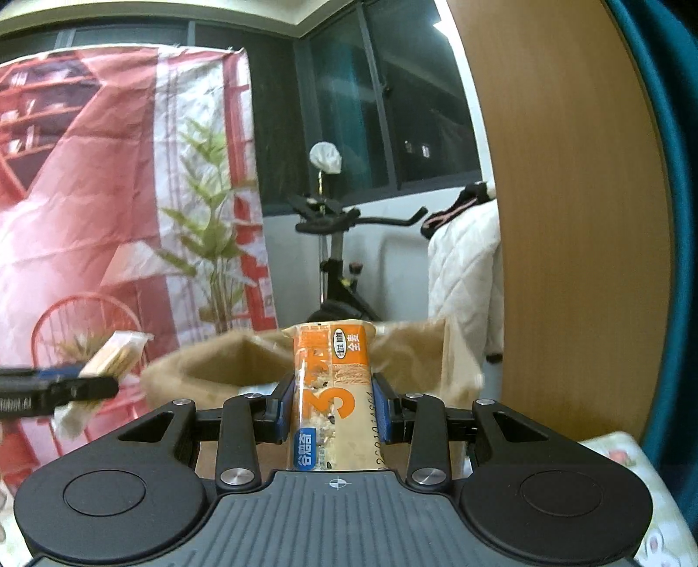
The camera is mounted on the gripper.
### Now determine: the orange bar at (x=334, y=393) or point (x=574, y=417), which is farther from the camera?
Point (x=574, y=417)

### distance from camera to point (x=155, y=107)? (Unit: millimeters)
833 millimeters

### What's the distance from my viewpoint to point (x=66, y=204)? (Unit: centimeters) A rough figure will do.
69 centimeters

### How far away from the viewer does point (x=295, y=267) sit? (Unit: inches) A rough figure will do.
65 inches

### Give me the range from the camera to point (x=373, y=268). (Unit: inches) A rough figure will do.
60 inches

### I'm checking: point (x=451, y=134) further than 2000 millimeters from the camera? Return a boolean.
False

